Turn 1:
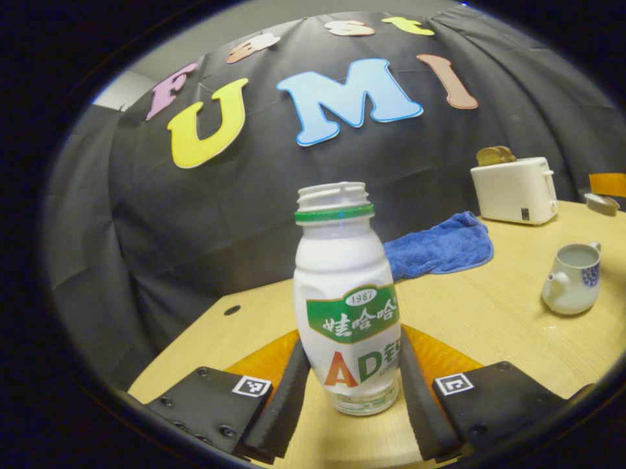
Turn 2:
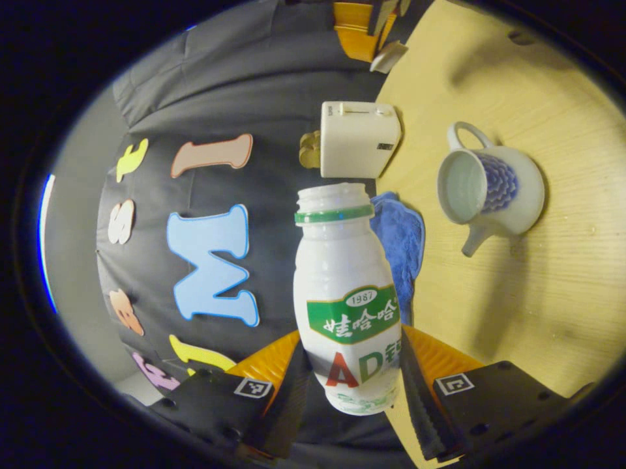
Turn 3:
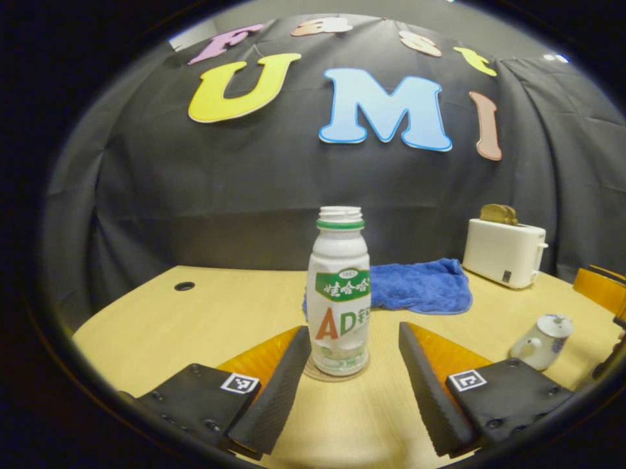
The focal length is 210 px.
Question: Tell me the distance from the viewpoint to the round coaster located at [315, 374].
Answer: 20 cm

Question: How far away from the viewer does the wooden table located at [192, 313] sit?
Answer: 35 cm

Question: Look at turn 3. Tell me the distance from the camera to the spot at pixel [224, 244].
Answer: 57 cm

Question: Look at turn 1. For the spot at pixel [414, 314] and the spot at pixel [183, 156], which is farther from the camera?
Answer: the spot at pixel [183, 156]

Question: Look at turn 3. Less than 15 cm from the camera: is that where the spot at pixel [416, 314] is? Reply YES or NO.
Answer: NO

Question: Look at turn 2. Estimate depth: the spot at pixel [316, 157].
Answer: 50 cm

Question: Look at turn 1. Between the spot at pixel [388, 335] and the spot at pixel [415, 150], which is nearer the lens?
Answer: the spot at pixel [388, 335]

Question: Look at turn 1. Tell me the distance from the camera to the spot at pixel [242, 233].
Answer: 61 cm

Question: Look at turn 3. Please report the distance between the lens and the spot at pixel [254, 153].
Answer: 49 cm

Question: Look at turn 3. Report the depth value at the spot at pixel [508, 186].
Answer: 47 cm

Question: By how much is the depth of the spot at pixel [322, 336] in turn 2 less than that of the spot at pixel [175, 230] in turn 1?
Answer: 56 cm

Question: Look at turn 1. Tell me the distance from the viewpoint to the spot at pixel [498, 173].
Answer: 33 cm

